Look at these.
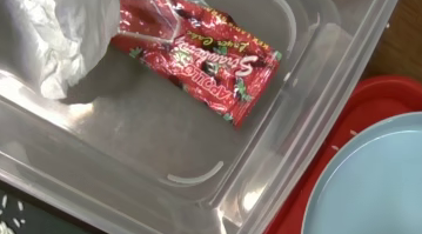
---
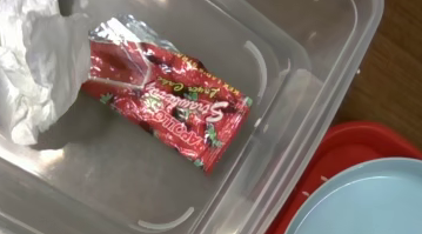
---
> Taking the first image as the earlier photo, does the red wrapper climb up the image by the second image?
no
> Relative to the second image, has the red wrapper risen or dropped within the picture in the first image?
risen
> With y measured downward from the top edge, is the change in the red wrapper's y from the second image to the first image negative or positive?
negative
